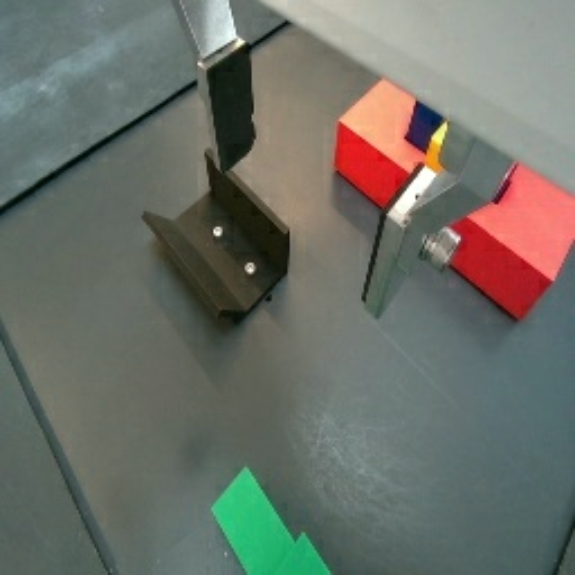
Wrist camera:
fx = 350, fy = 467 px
Q: Given the spot at (90, 55) and the dark fixture at (221, 250), return the one farther from the camera.
A: The spot at (90, 55)
Q: distance from camera to the spot at (126, 351)?
A: Approximately 32.2 cm
Q: Quick one: the spot at (434, 353) or the spot at (481, 180), which is farther out from the camera?
A: The spot at (434, 353)
